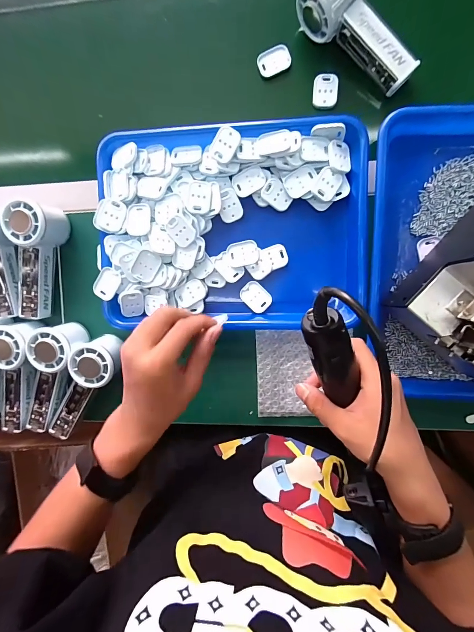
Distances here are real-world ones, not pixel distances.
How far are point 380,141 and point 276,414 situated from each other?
0.354m

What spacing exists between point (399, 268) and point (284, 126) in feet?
0.717

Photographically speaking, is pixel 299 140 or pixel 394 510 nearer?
pixel 394 510

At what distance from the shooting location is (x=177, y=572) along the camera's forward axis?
0.254 metres

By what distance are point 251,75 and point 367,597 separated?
598mm

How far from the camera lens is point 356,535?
340 mm

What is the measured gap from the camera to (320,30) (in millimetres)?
371

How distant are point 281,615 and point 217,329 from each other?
223 mm

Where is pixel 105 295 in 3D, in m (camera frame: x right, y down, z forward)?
(-0.170, -0.027, 0.409)

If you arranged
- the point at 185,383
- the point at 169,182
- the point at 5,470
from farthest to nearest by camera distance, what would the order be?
the point at 5,470
the point at 169,182
the point at 185,383

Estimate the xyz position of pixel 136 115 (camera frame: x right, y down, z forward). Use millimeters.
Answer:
(-167, -334, 527)

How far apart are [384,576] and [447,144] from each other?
0.463m

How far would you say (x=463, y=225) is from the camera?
1.192ft

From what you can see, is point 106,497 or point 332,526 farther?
point 332,526

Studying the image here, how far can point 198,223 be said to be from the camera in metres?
0.404

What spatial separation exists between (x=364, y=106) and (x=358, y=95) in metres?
0.020

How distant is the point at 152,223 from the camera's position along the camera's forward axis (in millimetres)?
401

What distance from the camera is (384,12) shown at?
0.880 meters

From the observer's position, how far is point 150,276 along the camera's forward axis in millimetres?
406

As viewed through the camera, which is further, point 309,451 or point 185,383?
point 309,451

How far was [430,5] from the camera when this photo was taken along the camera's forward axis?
2.650ft

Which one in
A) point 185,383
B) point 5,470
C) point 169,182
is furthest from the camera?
point 5,470

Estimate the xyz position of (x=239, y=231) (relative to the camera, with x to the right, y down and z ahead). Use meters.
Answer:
(0.003, -0.111, 0.417)
